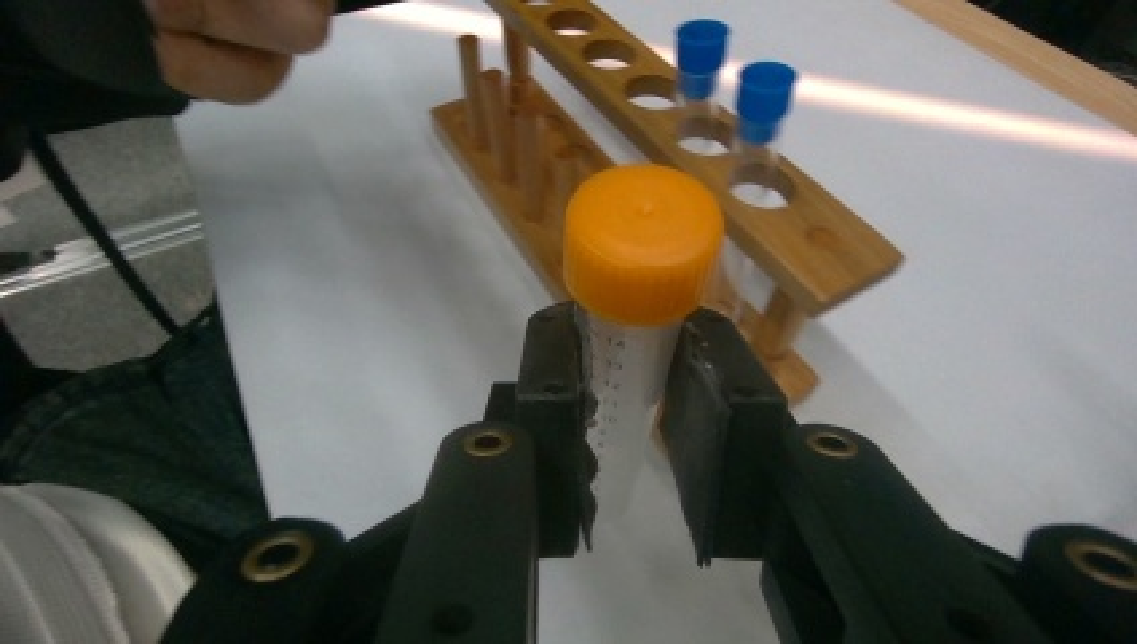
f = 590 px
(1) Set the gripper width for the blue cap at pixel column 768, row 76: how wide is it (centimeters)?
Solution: About 1.5 centimeters, judging by the image.
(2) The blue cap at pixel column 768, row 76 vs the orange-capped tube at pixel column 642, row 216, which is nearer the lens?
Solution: The orange-capped tube is in front.
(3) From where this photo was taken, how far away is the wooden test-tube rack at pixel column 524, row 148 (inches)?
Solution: I'd estimate 9.6 inches.
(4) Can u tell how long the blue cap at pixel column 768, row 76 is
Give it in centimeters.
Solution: Best guess, 2.2 centimeters.
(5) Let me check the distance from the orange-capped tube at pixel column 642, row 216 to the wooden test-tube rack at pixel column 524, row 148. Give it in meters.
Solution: Close to 0.194 meters.
